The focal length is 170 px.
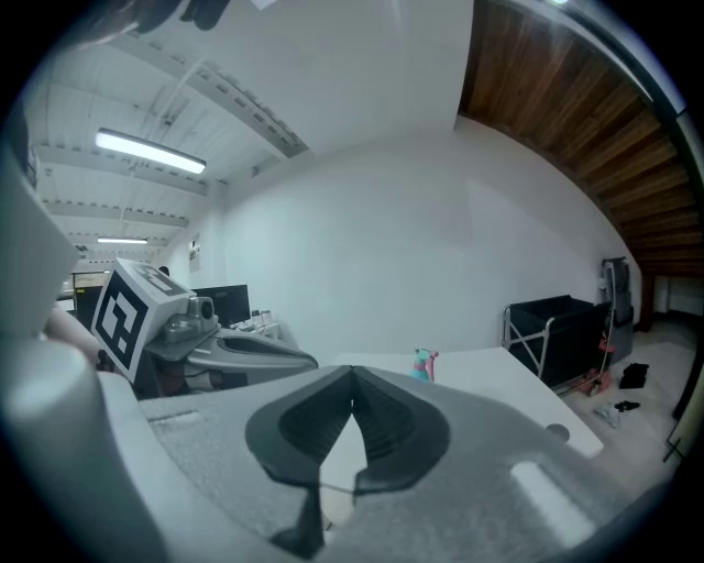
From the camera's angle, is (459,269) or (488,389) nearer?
(488,389)

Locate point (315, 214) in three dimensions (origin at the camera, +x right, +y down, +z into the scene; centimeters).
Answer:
(-38.7, -67.0, 158.0)

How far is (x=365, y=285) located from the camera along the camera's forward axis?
1465mm

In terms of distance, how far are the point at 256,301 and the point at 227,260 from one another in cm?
85.0

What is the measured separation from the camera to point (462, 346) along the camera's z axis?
1.236 m

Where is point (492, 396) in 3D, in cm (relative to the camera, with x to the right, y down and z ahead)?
(40.5, 33.6, 34.2)

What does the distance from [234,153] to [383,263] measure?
2.281m

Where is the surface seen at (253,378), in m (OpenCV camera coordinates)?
(-0.069, 0.067, 0.095)

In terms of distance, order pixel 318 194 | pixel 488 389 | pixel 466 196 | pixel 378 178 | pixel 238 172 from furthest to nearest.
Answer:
pixel 238 172 > pixel 318 194 > pixel 378 178 > pixel 466 196 > pixel 488 389

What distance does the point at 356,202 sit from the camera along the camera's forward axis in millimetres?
1446

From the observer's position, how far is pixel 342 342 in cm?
156.7

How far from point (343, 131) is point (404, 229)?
107.5 cm

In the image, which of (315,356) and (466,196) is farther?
(315,356)

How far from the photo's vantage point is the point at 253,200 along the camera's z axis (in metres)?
1.843

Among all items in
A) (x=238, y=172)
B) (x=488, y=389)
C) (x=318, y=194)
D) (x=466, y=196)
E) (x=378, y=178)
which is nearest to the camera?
(x=488, y=389)

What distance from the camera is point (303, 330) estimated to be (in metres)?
1.697

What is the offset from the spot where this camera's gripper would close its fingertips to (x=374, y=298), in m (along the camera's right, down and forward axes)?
(0.191, 0.096, 1.343)

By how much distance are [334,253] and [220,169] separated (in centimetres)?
216.3

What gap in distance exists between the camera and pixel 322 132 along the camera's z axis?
1.195 meters

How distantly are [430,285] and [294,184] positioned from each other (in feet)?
5.732

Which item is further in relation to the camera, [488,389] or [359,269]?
[359,269]

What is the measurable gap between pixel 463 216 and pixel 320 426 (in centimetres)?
157.7

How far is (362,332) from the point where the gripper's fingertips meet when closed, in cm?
145.9

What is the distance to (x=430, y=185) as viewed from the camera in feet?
4.077

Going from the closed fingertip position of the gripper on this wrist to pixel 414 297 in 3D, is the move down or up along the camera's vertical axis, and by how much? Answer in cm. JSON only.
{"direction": "down", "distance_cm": 8.0}

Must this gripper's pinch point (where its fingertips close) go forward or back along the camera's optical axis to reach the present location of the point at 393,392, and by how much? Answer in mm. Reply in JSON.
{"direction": "back", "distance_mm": 43}

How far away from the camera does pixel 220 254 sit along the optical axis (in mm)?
1996
